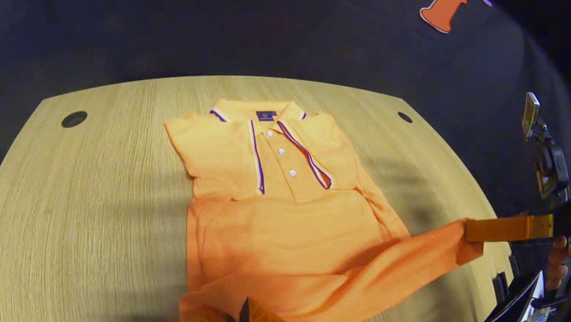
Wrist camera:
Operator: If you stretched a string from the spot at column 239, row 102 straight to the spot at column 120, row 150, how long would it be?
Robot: 23.8 cm
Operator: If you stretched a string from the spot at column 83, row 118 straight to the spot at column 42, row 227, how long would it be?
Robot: 26.2 cm
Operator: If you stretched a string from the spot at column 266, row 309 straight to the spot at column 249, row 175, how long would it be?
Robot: 20.7 cm
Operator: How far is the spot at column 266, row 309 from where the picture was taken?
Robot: 11.4 cm
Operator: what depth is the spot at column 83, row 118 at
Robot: 32.7 cm
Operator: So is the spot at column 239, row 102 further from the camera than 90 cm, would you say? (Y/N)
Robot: N
